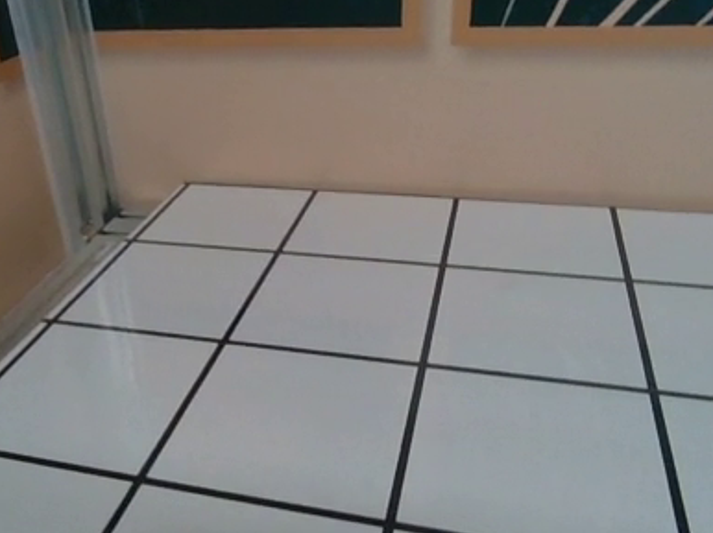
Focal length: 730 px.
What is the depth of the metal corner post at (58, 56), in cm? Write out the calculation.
True size: about 5.2 cm
Endpoints: (25, 64), (95, 48)
Apparent size = sqrt((95 - 25)^2 + (64 - 48)^2) = 72 px
Distance = focal length * true size / apparent size = 730 * 5.2 / 72 = 52.7 cm
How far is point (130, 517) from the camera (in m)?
0.275
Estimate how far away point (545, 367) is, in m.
0.337
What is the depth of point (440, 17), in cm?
45.3
